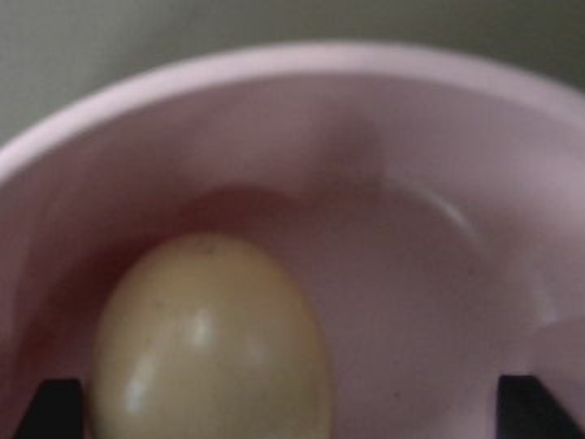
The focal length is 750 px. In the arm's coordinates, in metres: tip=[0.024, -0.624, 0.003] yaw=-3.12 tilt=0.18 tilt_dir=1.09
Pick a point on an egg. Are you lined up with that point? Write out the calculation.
Egg: pixel (212, 374)
Spot straight below the gripper: (283, 399)
Offset right in the picture: about -0.011 m
Offset up in the picture: about 0.027 m
Picture right, in the arm's axes = (cos(yaw), sin(yaw)) = (cos(-3.12), sin(-3.12)) = (-1.000, -0.022)
Picture up, in the arm's axes = (-sin(yaw), cos(yaw)) = (0.022, -1.000)
Move = offset right * picture right + offset up * picture up = -0.011 * (-1.000, -0.022) + 0.027 * (0.022, -1.000) = (0.012, -0.027) m
New position = tip + move = (0.024, -0.624) + (0.012, -0.027) = (0.036, -0.651) m
Distance to move = sqrt(0.012^2 + (-0.027)^2) = 0.030 m
Lined up (within 0.02 m)? 0.030 >= 0.02, so no
